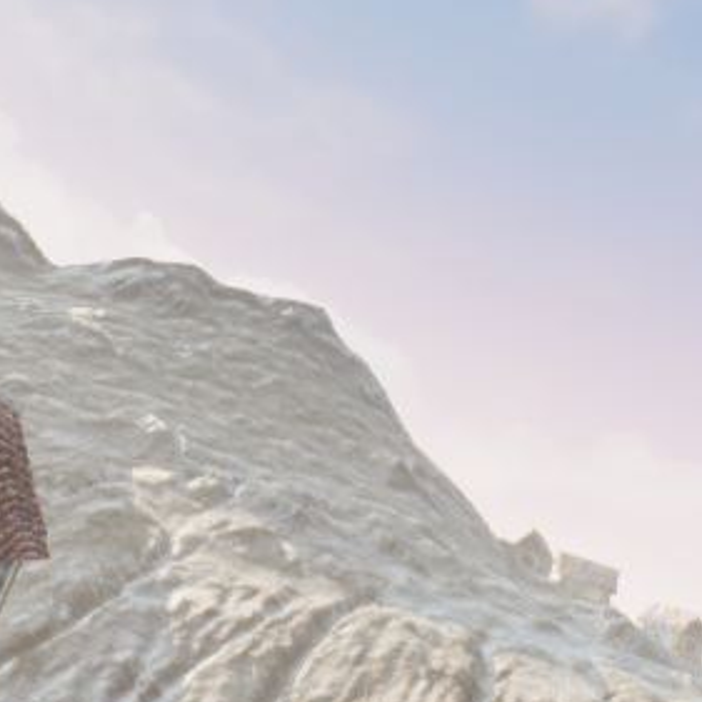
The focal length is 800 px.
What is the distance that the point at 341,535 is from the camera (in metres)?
72.1

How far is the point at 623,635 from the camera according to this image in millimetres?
78422

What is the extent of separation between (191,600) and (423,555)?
33.8 m

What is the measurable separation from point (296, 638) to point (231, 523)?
15.3 meters

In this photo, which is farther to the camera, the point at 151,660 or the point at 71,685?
the point at 151,660

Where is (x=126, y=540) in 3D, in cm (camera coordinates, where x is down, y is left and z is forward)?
(1194, 1494, 5308)

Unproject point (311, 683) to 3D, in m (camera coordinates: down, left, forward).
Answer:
(17.05, 2.59, 45.83)

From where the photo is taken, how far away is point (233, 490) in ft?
235

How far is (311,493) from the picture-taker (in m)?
76.0

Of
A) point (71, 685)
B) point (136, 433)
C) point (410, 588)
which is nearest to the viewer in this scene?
point (71, 685)

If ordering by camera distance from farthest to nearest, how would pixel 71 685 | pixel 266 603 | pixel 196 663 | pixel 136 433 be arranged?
1. pixel 136 433
2. pixel 266 603
3. pixel 196 663
4. pixel 71 685

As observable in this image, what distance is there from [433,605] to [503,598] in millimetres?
15514

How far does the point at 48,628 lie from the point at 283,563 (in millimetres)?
21515

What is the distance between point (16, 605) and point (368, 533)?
39.1m

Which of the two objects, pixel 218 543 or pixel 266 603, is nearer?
pixel 266 603

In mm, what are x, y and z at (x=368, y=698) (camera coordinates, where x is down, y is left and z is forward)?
(17609, -405, 45870)

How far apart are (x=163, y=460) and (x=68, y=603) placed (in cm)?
2734

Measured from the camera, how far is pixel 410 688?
4762cm

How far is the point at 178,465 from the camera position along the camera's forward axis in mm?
71462

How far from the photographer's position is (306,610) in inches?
2096

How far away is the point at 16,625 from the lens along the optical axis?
1595 inches

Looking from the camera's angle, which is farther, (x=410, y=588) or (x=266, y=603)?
(x=410, y=588)

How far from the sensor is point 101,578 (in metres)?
47.9
